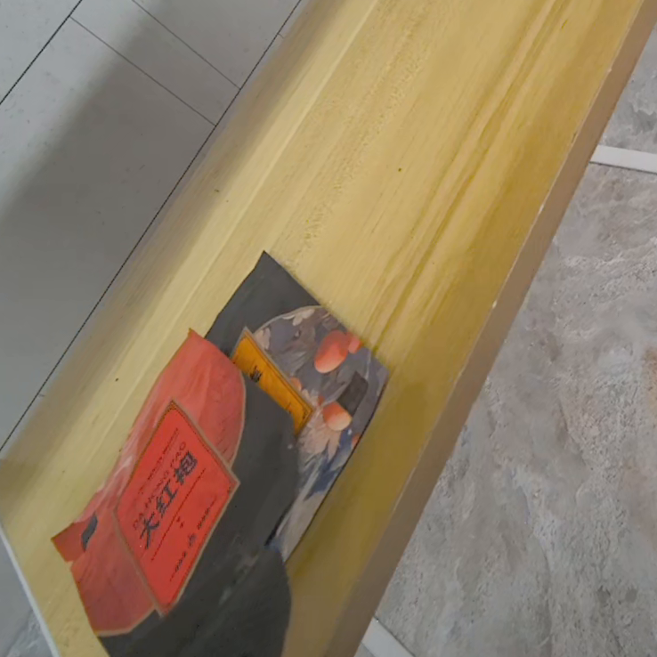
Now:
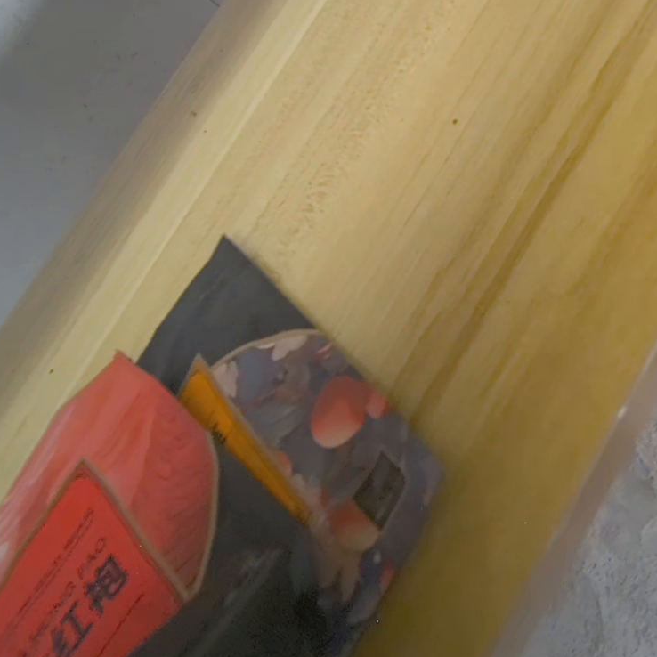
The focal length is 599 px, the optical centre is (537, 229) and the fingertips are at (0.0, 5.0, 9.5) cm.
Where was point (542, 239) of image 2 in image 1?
[451, 227]
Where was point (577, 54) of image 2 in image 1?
[470, 122]
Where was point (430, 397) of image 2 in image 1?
[385, 332]
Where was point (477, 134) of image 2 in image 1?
[413, 175]
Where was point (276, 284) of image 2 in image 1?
[295, 279]
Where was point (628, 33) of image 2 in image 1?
[498, 107]
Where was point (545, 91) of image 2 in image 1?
[452, 145]
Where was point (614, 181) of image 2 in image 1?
[490, 188]
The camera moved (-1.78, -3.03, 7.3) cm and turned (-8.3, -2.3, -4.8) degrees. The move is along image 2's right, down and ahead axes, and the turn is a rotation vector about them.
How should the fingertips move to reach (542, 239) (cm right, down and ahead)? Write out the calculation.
Match in image 1: (451, 227)
Lens distortion: small
Corrected for the turn = (451, 227) rotated by (8.3, 2.3, 4.8) degrees = (479, 134)
Disparity in y = 134 - 239 = -105 px
Pixels from centre = 134 - 229 = -95 px
Depth = (focal length × move down - pixels from centre × move ahead) / disparity = (599 × (-3.03) - (-95) × 7.3) / (-105) = (-1814.97 - (-693.5)) / (-105) = -1121.47 / (-105) = 10.7 cm
Right of the camera = (x - centre x) × depth / focal length = (542 - 537) × 10.7 / 599 = 0.1 cm
Down from the camera = (y - centre y) × depth / focal length = (239 - 229) × 10.7 / 599 = 0.2 cm
Offset = (right, down, depth) - fingertips = (0.1, 0.2, 10.7) - (0.0, 5.0, 9.5) = (0.1, -4.8, 1.2) cm
Would closing now pinch that exact spot? no
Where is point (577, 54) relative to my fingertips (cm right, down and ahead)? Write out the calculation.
Match in image 1: (470, 122)
Lens distortion: small
Corrected for the turn = (470, 122) rotated by (8.3, 2.3, 4.8) degrees = (505, 26)
Disparity in x = 505 - 577 = -72 px
Pixels from centre = 505 - 537 = -32 px
Depth = (focal length × move right - pixels from centre × move ahead) / disparity = (599 × (-1.78) - (-32) × 7.3) / (-72) = (-1066.22 - (-233.6)) / (-72) = -832.62 / (-72) = 11.6 cm
Right of the camera ≈ 0.8 cm
Down from the camera ≈ -3.2 cm
Offset = (right, down, depth) - fingertips = (0.8, -3.2, 11.6) - (0.0, 5.0, 9.5) = (0.8, -8.2, 2.1) cm
Would closing now pinch that exact spot? no
